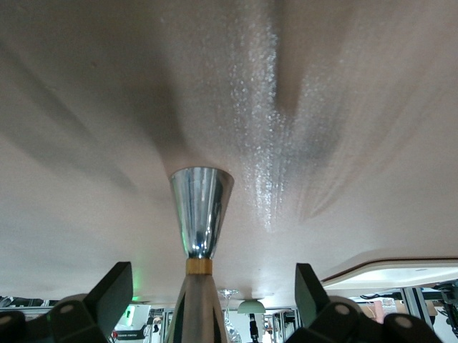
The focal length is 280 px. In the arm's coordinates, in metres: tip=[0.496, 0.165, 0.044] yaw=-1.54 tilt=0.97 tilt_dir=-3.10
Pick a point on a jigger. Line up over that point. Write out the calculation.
Jigger: pixel (201, 189)
Going straight down, the gripper lands at: (213, 194)
Error right in the image ~ -0.004 m
Error up in the image ~ 0.031 m
Image right, in the arm's axes = (cos(yaw), sin(yaw)) = (cos(-1.54), sin(-1.54)) = (0.031, -1.000)
Image up, in the arm's axes = (-sin(yaw), cos(yaw)) = (1.000, 0.031)
Move = error right * image right + error up * image up = -0.004 * (0.031, -1.000) + 0.031 * (1.000, 0.031) = (0.031, 0.005) m
Goal = tip + move = (0.496, 0.165) + (0.031, 0.005) = (0.527, 0.170) m
Length of the move = sqrt(0.031**2 + 0.005**2) = 0.031 m
Lined up already (within 0.02 m)? 0.031 >= 0.02, so no
